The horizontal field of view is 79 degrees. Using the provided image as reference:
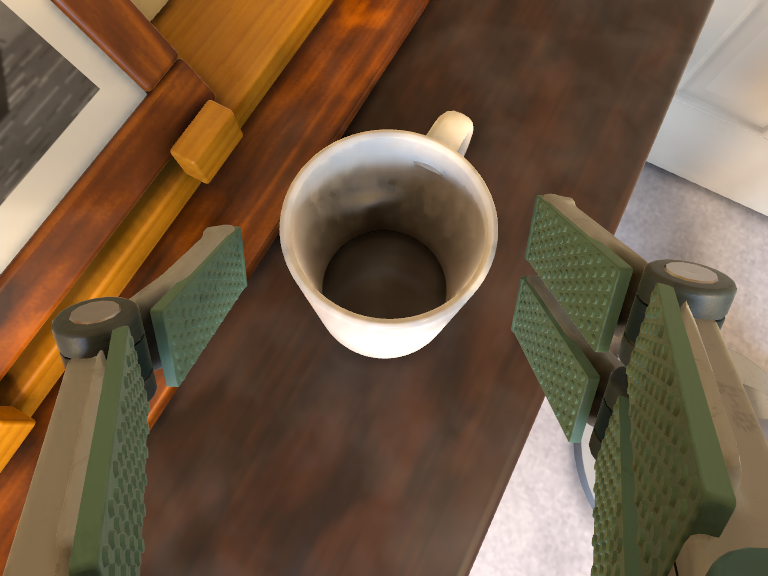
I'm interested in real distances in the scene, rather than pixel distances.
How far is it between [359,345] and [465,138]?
4.25 inches

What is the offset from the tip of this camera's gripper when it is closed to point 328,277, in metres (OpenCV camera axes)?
(-0.030, -0.002, 0.080)

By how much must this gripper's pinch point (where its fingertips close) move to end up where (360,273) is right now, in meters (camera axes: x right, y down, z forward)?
(-0.013, -0.005, 0.081)

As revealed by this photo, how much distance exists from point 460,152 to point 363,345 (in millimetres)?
106

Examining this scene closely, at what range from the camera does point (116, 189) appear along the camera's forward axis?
0.22 metres

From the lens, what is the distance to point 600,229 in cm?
14.3

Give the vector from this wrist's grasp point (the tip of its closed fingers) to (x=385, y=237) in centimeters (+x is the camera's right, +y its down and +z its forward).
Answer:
(0.1, -2.5, 8.7)

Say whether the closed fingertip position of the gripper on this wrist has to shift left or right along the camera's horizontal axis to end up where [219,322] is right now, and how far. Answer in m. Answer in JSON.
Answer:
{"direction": "left", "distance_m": 0.059}

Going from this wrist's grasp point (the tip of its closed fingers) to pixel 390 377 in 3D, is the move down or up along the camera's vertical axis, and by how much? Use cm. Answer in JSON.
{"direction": "down", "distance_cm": 5.1}

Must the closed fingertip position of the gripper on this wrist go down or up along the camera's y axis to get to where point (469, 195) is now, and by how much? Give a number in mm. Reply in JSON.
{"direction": "up", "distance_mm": 33}

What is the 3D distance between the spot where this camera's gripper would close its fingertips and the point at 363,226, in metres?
0.08

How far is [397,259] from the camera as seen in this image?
0.852 ft

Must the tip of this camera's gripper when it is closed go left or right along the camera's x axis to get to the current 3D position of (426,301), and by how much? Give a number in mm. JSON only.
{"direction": "right", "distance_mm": 23}

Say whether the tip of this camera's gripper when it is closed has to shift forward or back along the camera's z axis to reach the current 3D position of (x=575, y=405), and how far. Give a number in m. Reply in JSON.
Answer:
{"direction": "back", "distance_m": 0.036}

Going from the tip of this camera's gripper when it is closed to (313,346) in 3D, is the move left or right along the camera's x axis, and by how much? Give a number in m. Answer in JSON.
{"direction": "left", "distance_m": 0.038}

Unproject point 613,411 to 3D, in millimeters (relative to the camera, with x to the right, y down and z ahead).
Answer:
(61, 33, 124)

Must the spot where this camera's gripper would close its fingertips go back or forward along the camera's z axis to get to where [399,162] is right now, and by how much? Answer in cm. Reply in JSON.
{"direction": "forward", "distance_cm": 2.0}

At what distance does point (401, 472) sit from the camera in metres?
0.24

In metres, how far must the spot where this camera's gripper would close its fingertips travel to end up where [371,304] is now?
0.08

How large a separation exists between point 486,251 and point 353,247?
10.8cm
